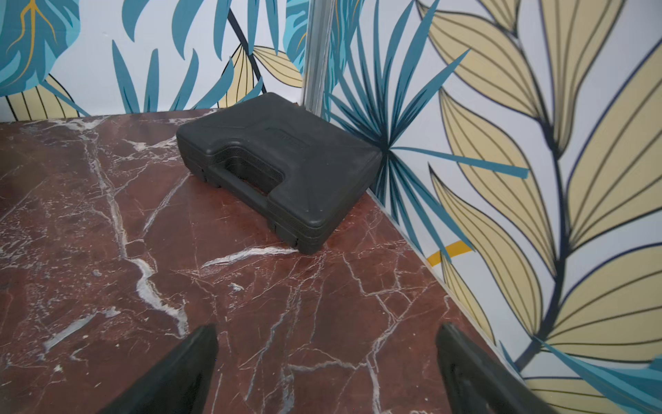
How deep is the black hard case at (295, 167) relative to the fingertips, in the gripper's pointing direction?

21.3 centimetres.

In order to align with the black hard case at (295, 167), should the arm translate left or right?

Left.

